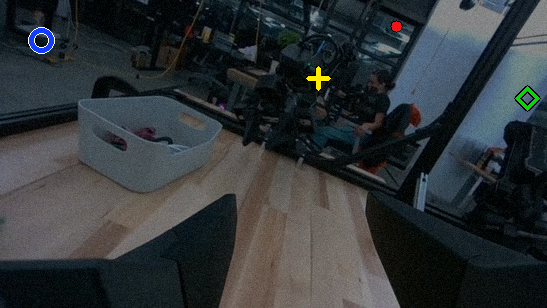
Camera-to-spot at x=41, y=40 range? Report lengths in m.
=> 3.138
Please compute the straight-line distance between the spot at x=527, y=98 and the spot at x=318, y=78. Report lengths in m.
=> 4.120
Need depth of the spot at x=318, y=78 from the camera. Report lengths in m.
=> 0.606
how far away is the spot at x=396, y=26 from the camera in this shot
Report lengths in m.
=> 4.258
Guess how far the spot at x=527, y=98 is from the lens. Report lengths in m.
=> 3.377
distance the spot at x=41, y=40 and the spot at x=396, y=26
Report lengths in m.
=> 4.743
